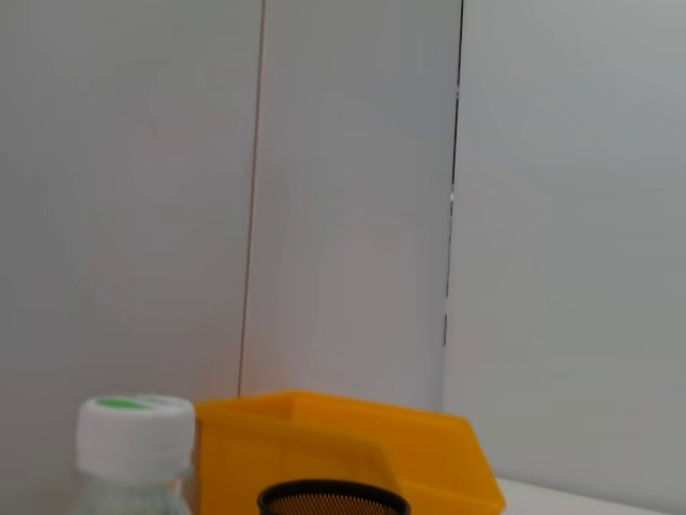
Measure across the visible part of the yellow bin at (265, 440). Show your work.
Real size ≈ 22.6 cm
Opposite edges: (199, 453), (482, 453)
Size in the image = 482 − 199 = 283 px
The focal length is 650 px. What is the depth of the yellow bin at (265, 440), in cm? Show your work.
Distance from the camera = focal length × real size ÷ size in the image = 650 × 22.6 ÷ 283 = 51.9 cm
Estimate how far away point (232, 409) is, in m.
0.553
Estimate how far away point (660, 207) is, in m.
0.768
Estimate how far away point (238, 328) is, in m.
0.573
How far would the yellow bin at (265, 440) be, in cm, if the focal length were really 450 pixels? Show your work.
Distance from the camera = focal length × real size ÷ size in the image = 450 × 22.6 ÷ 283 = 35.9 cm
